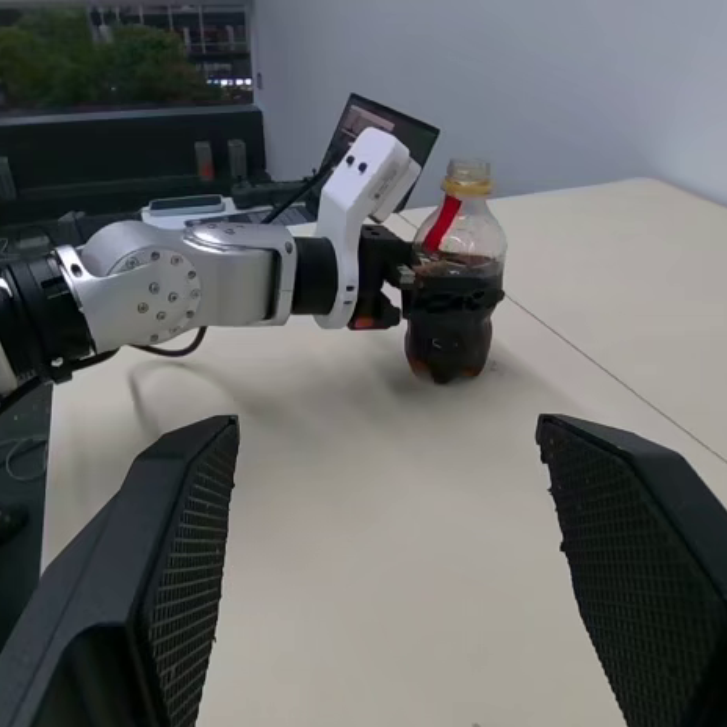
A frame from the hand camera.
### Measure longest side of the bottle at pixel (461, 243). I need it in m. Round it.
It's 0.14 m long.

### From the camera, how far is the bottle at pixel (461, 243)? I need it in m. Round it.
0.38 m or so.

